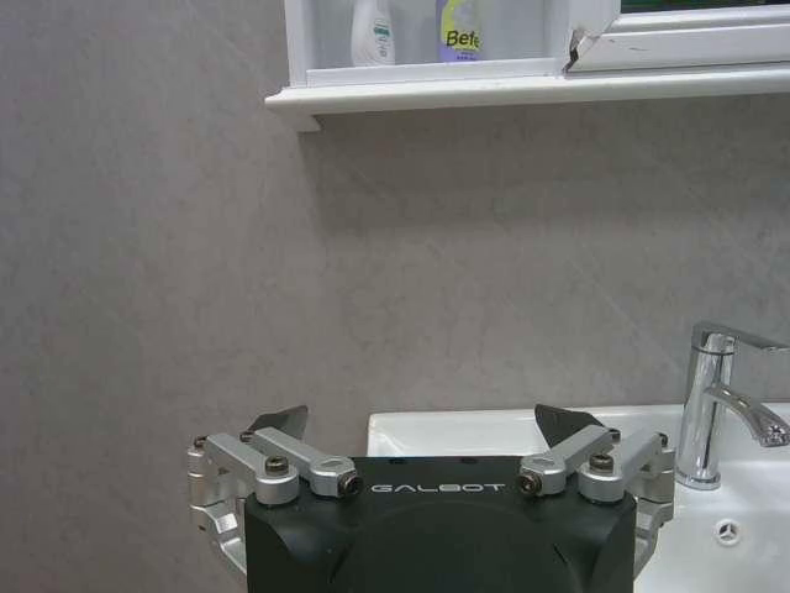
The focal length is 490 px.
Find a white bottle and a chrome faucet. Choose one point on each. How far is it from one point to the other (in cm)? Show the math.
White bottle: at (372, 30), depth ≈ 49.3 cm
Chrome faucet: at (709, 392), depth ≈ 53.3 cm
Offset in the image plane ≈ 53.0 cm
Depth offset = 53.3 - 49.3 = 4.0 cm
Total distance = sqrt(offset in the image plane^2 + depth offset^2) = sqrt(53.0^2 + 4.0^2) = 53.2 cm
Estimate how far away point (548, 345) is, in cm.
62.6
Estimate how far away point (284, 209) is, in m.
0.611
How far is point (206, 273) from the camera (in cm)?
63.0
